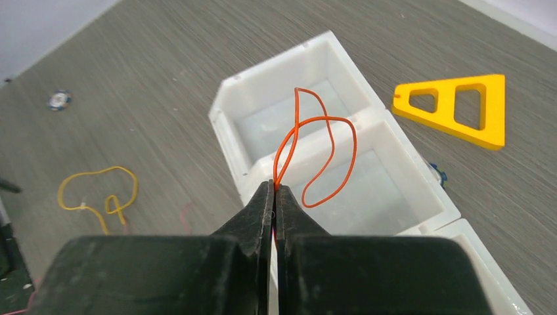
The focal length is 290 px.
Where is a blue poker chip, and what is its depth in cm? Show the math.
Pixel: (60, 98)
Opposite edges: (51, 109), (69, 91)
Size in the image = sqrt((69 - 51)^2 + (109 - 91)^2) = 25 px
True size ≈ 4.0 cm
Distance = focal length * true size / size in the image = 290 * 4.0 / 25 = 46.4 cm
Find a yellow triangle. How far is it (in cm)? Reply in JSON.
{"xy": [486, 137], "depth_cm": 32.2}
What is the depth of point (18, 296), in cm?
36.4
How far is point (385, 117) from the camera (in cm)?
28.2
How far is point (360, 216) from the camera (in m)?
0.326
